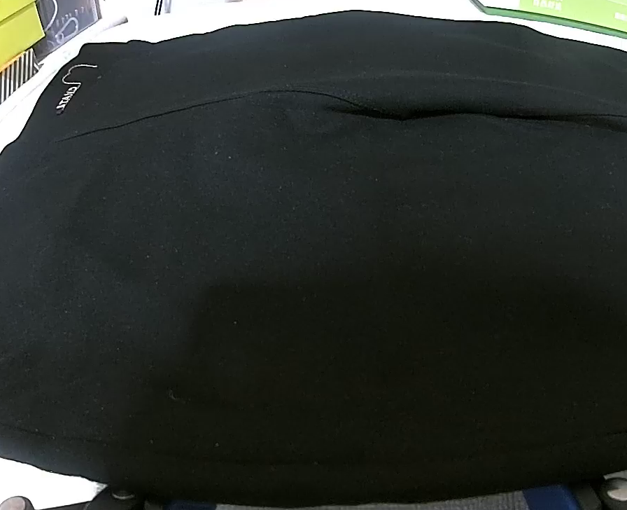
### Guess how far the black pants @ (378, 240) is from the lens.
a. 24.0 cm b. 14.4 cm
b.

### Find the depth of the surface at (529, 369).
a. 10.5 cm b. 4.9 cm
a.

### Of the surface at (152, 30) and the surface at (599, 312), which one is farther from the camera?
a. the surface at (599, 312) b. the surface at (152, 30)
b.

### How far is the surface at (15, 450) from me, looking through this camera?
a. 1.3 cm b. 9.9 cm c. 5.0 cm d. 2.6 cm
b.

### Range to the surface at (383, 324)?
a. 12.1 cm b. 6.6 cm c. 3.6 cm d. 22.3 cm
a.

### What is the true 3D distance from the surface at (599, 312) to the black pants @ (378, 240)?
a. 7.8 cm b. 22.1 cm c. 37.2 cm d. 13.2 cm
a.

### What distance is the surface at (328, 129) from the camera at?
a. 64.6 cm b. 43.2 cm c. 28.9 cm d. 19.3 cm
d.

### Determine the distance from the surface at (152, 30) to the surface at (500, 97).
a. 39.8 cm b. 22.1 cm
a.

